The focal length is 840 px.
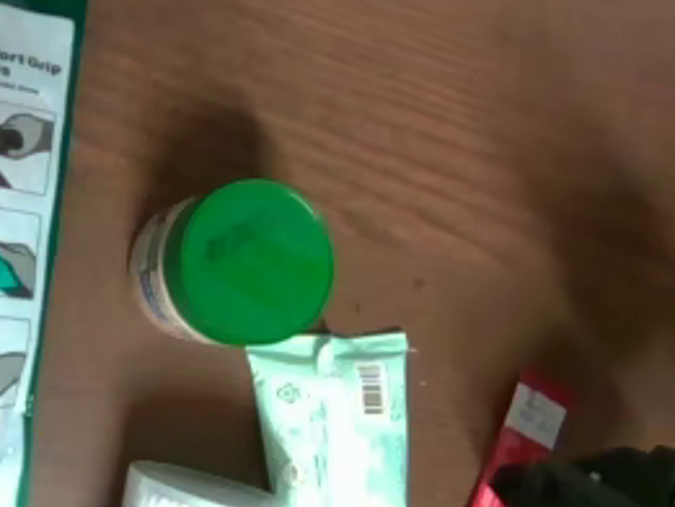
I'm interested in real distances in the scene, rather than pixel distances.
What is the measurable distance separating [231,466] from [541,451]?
0.580 ft

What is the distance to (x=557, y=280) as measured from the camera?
1.655 ft

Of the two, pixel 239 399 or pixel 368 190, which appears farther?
pixel 368 190

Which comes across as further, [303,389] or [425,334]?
[425,334]

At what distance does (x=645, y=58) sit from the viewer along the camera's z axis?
0.546 metres

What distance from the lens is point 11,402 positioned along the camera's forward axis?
34.9cm

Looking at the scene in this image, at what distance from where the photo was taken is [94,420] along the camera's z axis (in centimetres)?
37.9

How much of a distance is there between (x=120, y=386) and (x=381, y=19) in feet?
0.788

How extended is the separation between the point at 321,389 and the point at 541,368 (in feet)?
0.465

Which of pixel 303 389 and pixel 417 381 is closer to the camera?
pixel 303 389

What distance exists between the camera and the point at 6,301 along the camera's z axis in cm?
34.8

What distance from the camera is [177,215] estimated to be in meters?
0.342

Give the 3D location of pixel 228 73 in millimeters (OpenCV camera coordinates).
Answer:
(-55, -91, 421)

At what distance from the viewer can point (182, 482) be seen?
35.2 centimetres

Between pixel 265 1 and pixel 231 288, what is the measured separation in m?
0.180

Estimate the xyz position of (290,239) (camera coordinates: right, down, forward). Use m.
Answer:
(-0.020, -0.006, 0.340)

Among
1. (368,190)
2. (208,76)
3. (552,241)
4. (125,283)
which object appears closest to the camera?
(125,283)

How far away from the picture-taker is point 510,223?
1.617 feet

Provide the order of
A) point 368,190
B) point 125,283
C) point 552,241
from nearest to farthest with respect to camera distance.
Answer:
point 125,283 < point 368,190 < point 552,241

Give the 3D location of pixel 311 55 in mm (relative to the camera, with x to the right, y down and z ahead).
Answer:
(-15, -104, 444)

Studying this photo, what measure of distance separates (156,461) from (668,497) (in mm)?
214

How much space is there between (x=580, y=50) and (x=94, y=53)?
0.949 feet

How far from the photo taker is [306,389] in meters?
0.411
